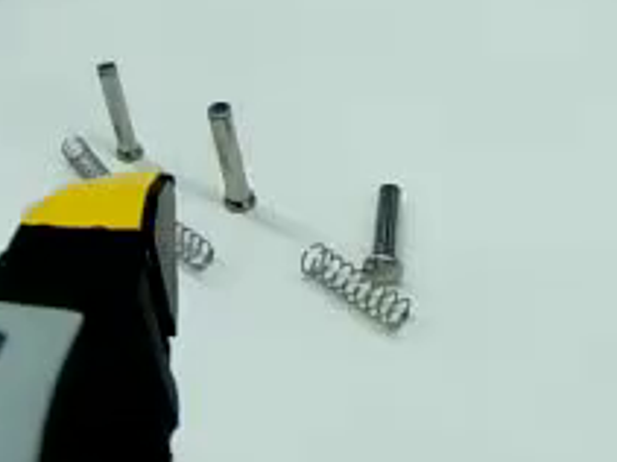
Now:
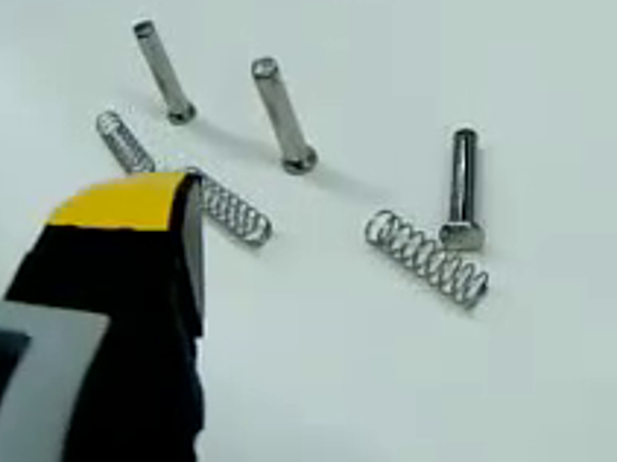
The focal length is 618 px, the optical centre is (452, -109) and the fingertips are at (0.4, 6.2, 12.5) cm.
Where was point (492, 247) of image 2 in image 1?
[415, 284]
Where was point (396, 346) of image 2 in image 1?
[326, 360]
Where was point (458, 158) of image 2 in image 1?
[382, 208]
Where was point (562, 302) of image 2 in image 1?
[478, 332]
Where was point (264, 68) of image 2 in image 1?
[219, 112]
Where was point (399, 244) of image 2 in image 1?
[330, 274]
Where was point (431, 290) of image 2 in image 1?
[359, 315]
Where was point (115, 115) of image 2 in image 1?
[81, 141]
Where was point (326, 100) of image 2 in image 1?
[266, 152]
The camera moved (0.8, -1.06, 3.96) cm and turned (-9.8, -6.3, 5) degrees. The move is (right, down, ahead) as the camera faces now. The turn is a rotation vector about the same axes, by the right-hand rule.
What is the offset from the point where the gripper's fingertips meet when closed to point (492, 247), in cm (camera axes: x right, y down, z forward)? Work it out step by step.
Match in image 1: (415, 284)
Lens distortion: too large to triangulate
Estimated depth ≈ 20.4 cm
Right of the camera ≈ 1.5 cm
Down from the camera ≈ 13.3 cm
From the fingertips = (right, down, depth) − fingertips = (1.5, 13.3, 20.4) − (0.4, 6.2, 12.5) = (1.1, 7.1, 7.9) cm
Between the fingers? no
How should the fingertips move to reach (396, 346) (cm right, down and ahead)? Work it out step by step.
Match in image 1: (326, 360)
Lens distortion: too large to triangulate
Estimated depth ≈ 16.6 cm
Right of the camera ≈ -1.9 cm
Down from the camera ≈ 15.3 cm
From the fingertips = (right, down, depth) − fingertips = (-1.9, 15.3, 16.6) − (0.4, 6.2, 12.5) = (-2.3, 9.1, 4.1) cm
Between the fingers? no
